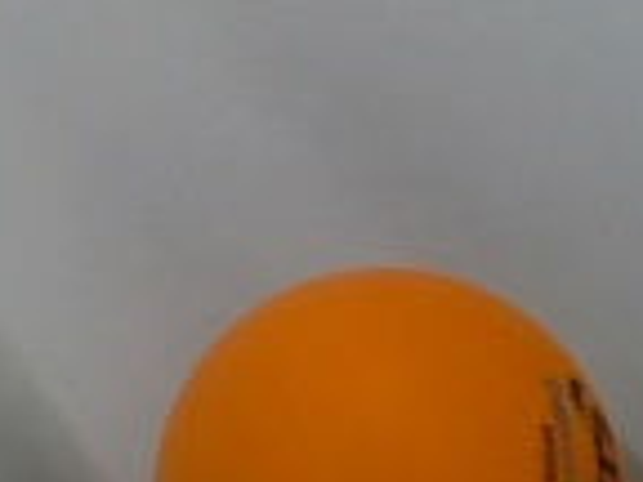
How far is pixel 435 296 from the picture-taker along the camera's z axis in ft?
0.262

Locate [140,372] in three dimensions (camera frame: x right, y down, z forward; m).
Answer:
(-0.021, 0.015, 0.111)

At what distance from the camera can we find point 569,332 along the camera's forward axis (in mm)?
115

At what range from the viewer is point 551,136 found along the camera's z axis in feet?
0.423

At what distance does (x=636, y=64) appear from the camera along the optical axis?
13.5 centimetres

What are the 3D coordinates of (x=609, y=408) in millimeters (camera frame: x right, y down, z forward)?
(32, 19, 111)

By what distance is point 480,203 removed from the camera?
0.124 m

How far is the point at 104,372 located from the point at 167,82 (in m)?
0.043

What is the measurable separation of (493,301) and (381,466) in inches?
0.77

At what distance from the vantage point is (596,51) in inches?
5.36

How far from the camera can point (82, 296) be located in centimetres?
11.6

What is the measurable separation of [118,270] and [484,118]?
0.170 ft

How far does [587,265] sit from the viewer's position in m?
0.120

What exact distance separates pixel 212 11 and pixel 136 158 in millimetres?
27

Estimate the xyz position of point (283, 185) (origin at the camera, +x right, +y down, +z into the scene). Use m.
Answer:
(-0.005, -0.007, 0.124)

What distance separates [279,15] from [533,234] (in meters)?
0.048

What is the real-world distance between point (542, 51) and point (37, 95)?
0.069 metres

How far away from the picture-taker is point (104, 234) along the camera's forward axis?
0.120 meters
